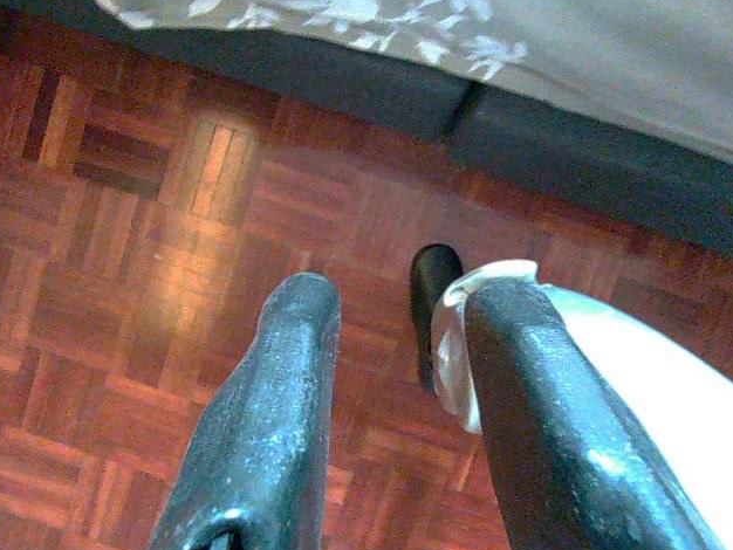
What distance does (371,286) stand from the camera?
66.2cm

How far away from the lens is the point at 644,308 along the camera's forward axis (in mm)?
669

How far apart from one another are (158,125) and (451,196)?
0.42m

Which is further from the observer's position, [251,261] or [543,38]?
[251,261]

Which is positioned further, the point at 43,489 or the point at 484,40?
the point at 43,489

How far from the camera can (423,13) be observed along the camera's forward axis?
0.992ft

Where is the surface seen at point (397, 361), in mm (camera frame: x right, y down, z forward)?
(43, 123, 670)

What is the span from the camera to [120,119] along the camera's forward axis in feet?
2.17

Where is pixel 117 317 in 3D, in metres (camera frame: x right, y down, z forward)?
(-0.364, 0.062, 0.683)

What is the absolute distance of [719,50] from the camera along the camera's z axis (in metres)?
0.25

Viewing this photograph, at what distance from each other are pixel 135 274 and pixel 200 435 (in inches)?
27.20

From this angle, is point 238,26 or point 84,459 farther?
point 84,459

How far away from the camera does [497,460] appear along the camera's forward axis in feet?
0.27

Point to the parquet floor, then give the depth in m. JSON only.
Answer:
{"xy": [143, 229], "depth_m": 0.671}

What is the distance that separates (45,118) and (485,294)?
78.3 centimetres

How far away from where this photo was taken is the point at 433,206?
0.65 m

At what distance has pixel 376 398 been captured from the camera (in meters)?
0.68

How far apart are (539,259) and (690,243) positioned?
0.22 m
